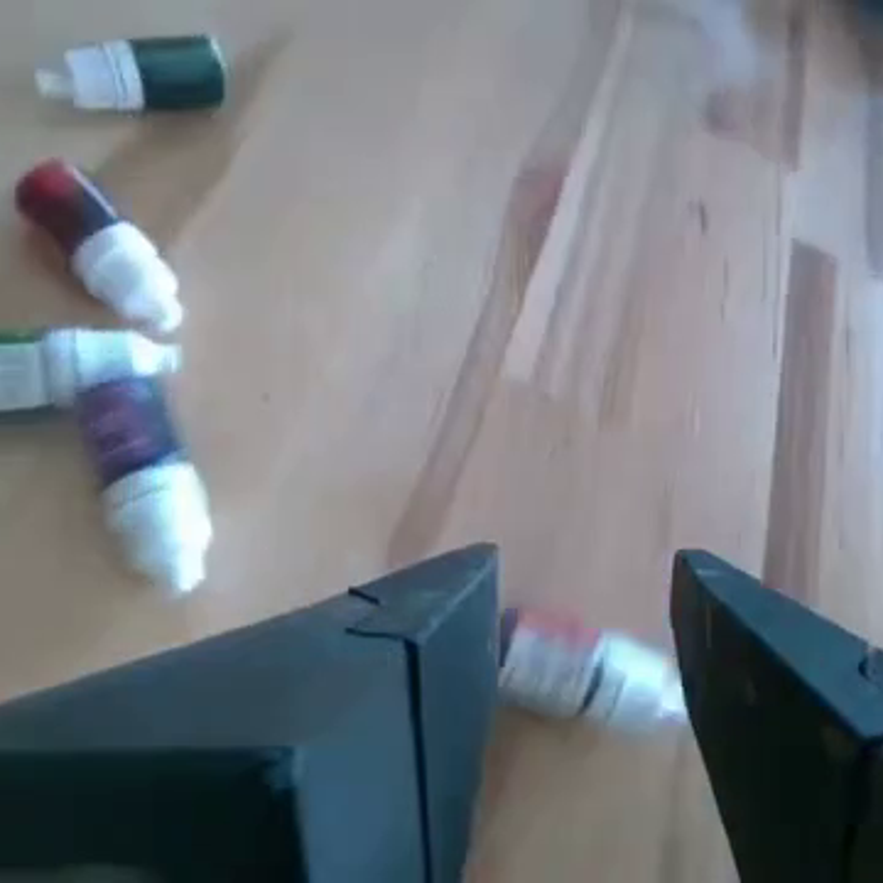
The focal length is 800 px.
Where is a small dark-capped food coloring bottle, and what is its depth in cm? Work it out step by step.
Position in the image: (148, 72)
Edges: (38, 72), (226, 72)
Size in pixels = 226 - 38 = 188 px
Physical size ≈ 4.9 cm
Depth = focal length * physical size / size in pixels = 800 * 4.9 / 188 = 20.9 cm
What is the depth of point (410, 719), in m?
0.062
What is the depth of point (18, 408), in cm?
16.8
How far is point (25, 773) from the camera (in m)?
0.035
